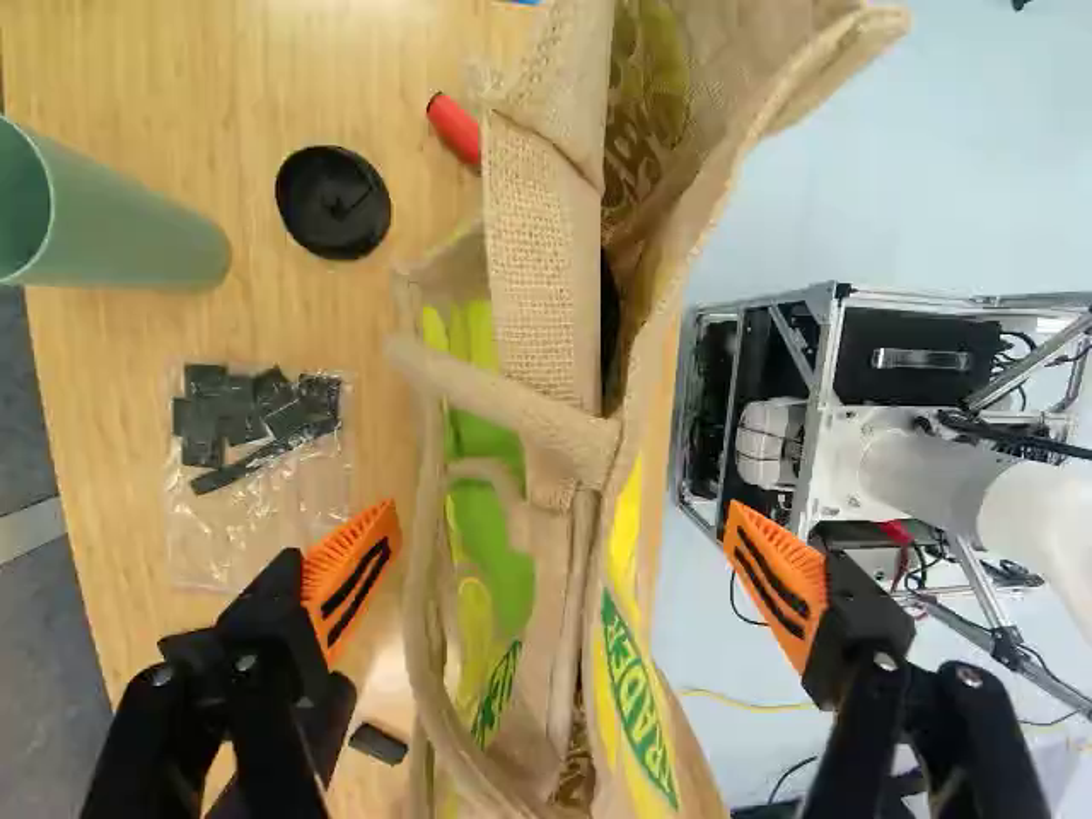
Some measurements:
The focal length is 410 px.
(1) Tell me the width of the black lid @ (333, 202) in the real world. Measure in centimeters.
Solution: 9.0
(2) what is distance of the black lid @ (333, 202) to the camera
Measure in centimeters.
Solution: 34.3
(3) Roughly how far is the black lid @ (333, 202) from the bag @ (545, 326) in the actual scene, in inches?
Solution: 13.2
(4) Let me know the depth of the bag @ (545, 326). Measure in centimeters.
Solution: 11.7
